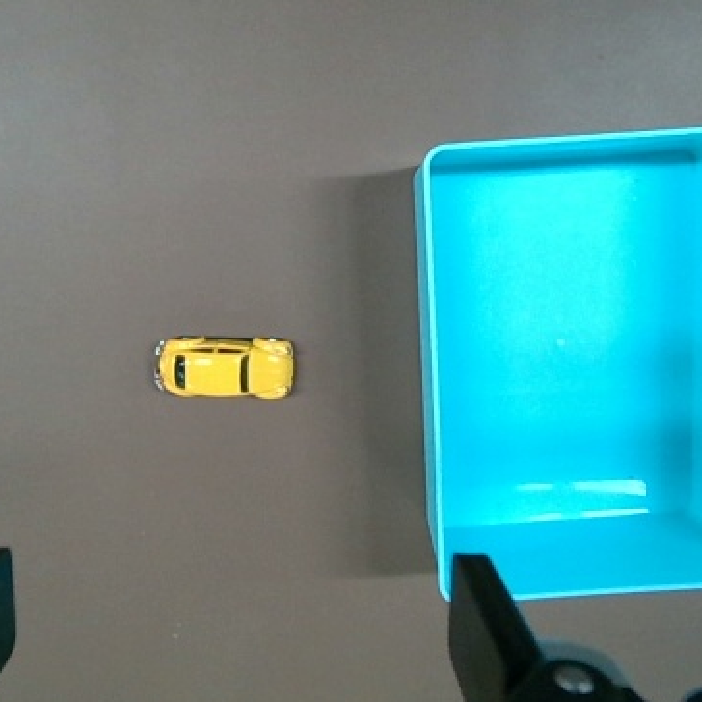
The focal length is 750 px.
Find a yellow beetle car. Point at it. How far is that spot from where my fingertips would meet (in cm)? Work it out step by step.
Where the fingertips would meet: at (239, 567), depth ~ 16.4 cm
Yellow beetle car: at (195, 365), depth ~ 56.8 cm
Ahead = object depth - fingertip depth = 56.8 - 16.4 = 40.4 cm
Right of the fingertips ~ -5.9 cm
Down from the fingertips ~ -0.7 cm
Distance = sqrt(ahead**2 + right**2 + down**2) = sqrt(40.4**2 + (-5.9)**2 + (-0.7)**2) = 40.8 cm
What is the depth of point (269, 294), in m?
0.597
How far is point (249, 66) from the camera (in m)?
0.571
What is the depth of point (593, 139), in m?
0.473
